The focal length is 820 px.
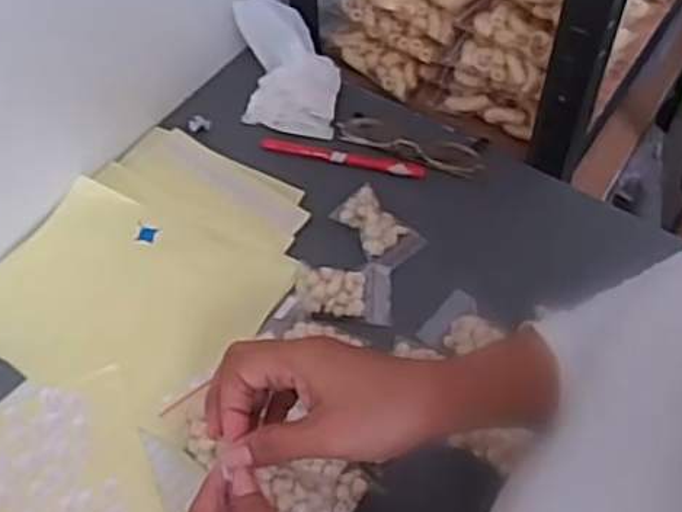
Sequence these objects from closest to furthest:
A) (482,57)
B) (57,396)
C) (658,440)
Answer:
(658,440) < (57,396) < (482,57)

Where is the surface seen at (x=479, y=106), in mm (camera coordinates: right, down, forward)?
(129, -139, 752)

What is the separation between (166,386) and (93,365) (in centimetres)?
5.8

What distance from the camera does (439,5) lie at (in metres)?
0.72

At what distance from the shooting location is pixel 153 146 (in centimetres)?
72.3

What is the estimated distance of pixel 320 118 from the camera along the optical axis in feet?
2.38

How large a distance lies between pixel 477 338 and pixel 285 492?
0.678ft

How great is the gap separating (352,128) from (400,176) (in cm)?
6.4

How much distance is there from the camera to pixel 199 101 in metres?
0.76

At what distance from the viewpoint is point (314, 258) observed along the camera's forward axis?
0.66m

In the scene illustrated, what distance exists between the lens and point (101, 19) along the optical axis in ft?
2.40

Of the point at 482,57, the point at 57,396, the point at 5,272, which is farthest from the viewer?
the point at 482,57

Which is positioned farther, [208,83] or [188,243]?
[208,83]

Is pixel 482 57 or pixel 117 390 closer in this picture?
pixel 117 390

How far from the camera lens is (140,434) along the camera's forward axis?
1.876ft

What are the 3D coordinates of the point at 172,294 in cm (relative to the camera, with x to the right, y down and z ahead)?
(-12.9, 2.9, 63.6)

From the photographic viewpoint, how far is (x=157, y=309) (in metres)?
0.63

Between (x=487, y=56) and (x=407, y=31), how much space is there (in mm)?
94

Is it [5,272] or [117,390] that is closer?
[117,390]

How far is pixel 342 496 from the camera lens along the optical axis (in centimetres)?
53.2

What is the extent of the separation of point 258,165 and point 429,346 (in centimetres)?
22.9

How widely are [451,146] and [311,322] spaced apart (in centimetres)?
21.2

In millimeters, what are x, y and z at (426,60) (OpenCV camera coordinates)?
(82, -187, 770)
